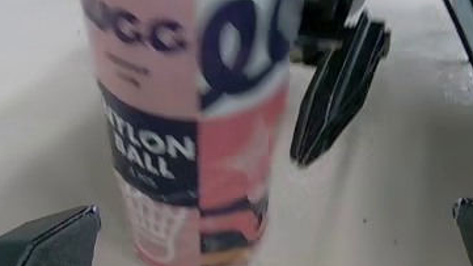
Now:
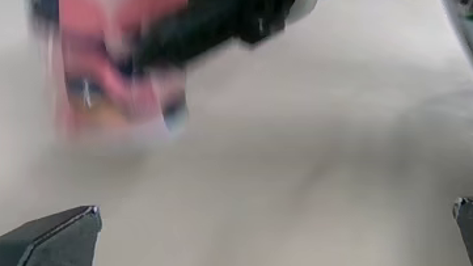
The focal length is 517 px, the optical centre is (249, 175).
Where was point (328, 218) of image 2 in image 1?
hidden
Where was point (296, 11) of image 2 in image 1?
moved
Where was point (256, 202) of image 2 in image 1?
hidden
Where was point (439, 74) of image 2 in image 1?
[412, 16]
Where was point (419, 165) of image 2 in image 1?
[386, 103]
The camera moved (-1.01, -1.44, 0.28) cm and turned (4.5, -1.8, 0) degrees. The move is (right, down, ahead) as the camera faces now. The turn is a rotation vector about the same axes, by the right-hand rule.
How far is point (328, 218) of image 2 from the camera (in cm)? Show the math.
In image 1: hidden, so can't triangulate
Estimated depth ≈ 28.6 cm
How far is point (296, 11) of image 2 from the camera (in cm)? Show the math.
In image 1: it moved, so can't triangulate
Estimated depth ≈ 27.9 cm
